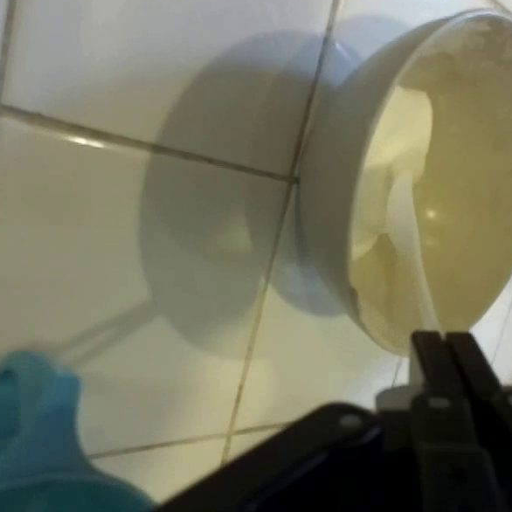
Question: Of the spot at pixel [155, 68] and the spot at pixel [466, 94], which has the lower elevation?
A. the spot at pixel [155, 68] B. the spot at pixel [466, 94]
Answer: A.

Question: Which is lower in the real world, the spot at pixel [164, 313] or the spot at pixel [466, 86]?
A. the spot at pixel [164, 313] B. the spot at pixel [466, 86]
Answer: A.

